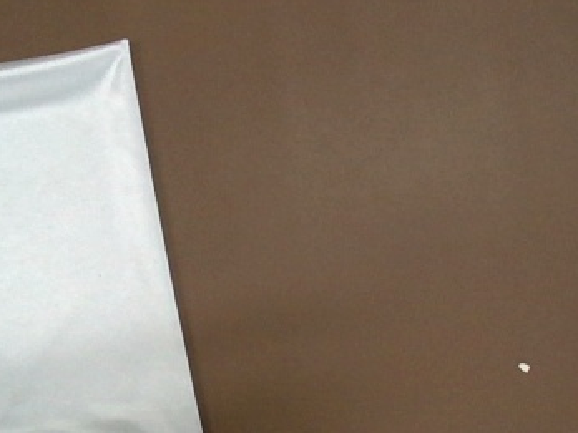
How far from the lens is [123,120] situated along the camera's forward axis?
592 mm

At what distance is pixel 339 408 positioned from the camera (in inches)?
22.81

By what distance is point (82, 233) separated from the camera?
59.3 centimetres

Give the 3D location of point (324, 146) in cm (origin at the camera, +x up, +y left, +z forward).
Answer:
(6.2, -3.3, 58.5)

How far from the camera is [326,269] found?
582mm

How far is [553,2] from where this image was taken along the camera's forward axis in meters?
0.576

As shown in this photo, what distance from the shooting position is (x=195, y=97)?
0.592 metres

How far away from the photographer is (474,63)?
57.9cm

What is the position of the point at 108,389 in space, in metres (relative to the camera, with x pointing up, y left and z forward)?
(-0.157, 0.162, 0.589)

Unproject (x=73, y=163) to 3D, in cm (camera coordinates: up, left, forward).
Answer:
(4.6, 19.0, 59.4)

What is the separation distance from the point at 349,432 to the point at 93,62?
1.329 ft

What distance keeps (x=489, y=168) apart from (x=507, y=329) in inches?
5.87

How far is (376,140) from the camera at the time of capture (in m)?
0.582

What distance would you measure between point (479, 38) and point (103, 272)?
1.310 feet

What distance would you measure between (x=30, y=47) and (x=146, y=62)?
4.08 inches

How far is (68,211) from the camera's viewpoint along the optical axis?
593 millimetres

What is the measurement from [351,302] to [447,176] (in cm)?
14.4

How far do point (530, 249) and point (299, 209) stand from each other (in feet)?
0.704
